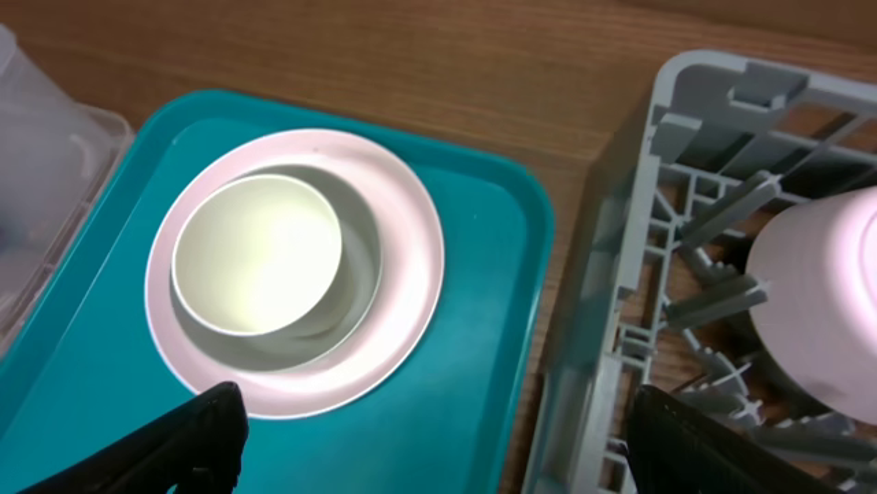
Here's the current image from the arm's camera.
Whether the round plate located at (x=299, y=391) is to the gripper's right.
No
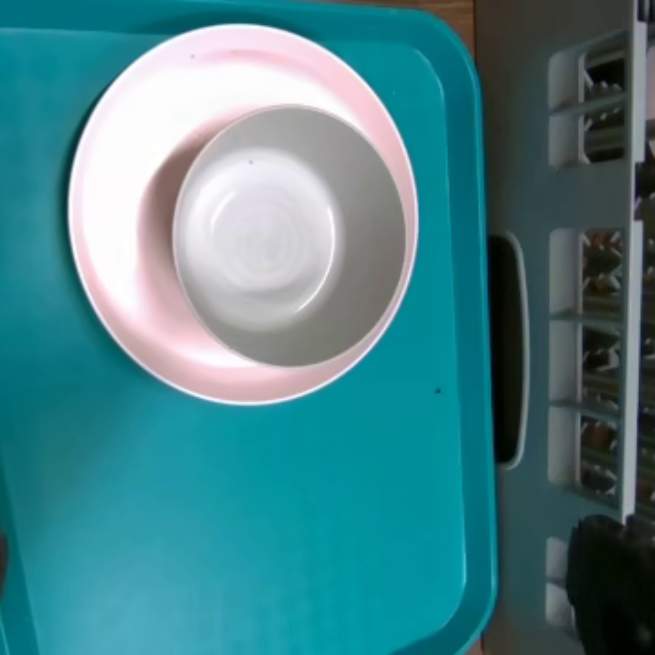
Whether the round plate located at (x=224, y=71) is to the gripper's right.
No
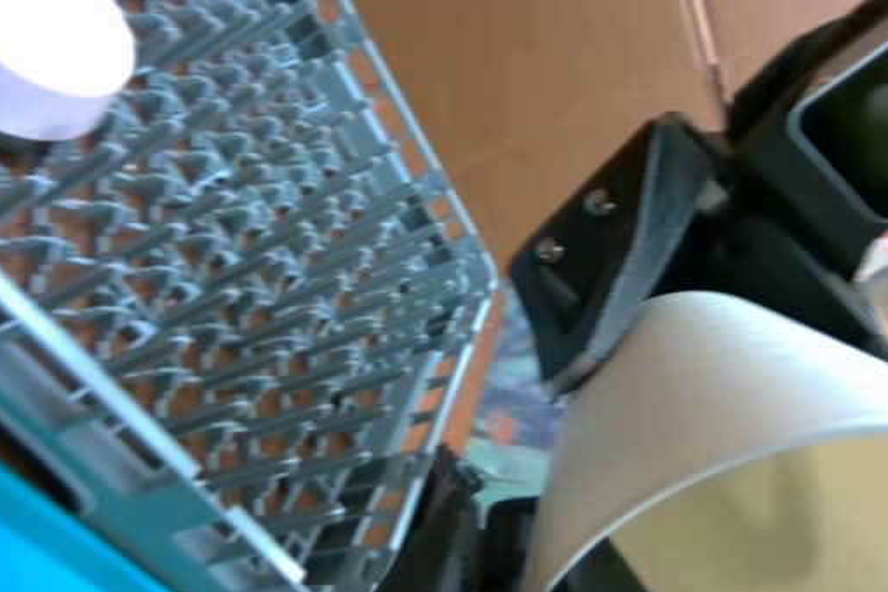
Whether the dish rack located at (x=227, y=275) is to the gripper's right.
No
